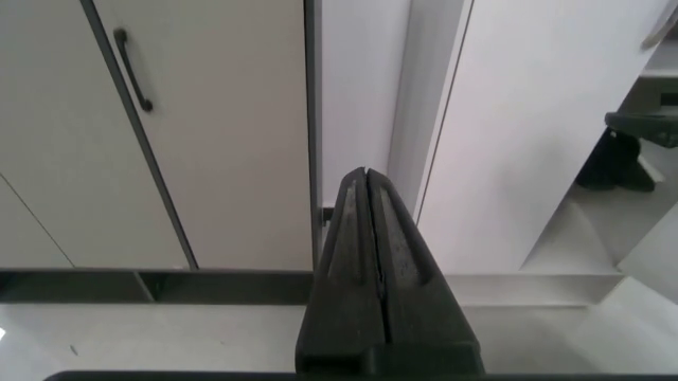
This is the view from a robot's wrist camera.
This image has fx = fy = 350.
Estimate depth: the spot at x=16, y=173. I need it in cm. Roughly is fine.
approx. 52 cm
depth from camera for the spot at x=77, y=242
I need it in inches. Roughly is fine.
approx. 25 in
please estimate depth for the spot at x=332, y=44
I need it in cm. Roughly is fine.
approx. 67 cm
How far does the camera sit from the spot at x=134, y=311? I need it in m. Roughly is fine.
approx. 0.76 m
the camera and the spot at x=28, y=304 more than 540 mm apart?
yep
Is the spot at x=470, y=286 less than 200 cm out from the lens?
yep
